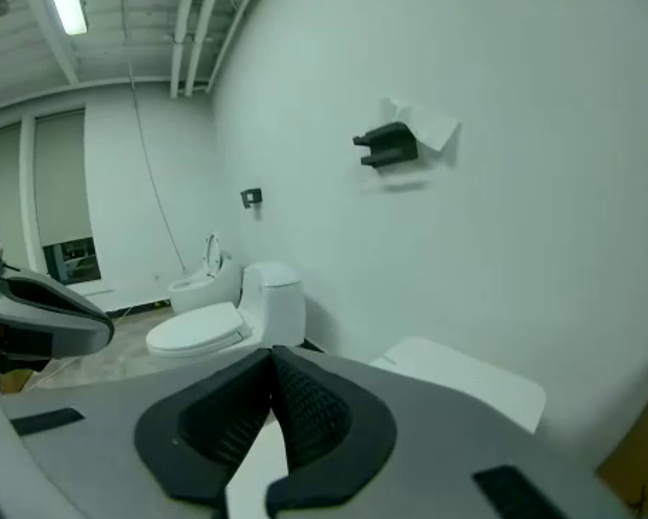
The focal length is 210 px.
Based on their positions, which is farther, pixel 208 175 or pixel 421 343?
pixel 208 175

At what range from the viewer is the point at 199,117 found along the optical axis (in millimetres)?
1834

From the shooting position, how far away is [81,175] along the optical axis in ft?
3.96

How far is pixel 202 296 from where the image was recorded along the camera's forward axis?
148.2 cm

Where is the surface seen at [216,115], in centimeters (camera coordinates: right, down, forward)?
(-108.1, -154.0, 180.3)

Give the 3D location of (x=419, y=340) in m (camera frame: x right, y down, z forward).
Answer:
(0.289, 0.238, 0.622)

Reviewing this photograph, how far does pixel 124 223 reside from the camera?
5.076 ft

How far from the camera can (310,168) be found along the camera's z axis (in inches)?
37.37

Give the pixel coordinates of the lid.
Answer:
(462, 383)

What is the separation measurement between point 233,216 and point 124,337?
1493 millimetres

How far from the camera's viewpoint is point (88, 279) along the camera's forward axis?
4.617ft

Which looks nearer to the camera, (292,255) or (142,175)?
(292,255)

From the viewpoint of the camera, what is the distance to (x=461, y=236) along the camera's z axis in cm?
55.1

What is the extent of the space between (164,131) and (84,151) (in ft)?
2.96

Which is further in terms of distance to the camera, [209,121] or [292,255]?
[209,121]

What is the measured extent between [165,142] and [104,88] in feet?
3.40

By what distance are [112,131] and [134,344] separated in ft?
7.04

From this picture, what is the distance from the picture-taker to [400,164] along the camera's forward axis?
63.3cm
